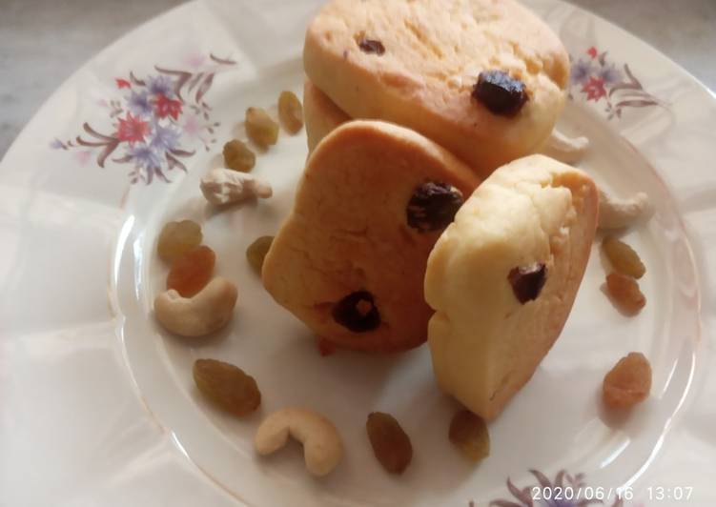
Calculate the distance from the dried fruit piece located at <227, 386> to the cashew nut located at <303, 433>.
=> ~23mm.
What's the camera depth reading for the cashew nut located at <303, 433>?
=> ~275mm.
Using depth, how far is the raisin embedded in biscuit located at <433, 206> from the dark raisin located at <500, 92>?
=> ~32mm.
As seen in the photo, which lies farther from the camera: the dried fruit piece located at <227, 386> or the point at <222, 9>?
=> The point at <222, 9>.
Depth reading at the raisin embedded in biscuit located at <433, 206>?
=> ~265mm.
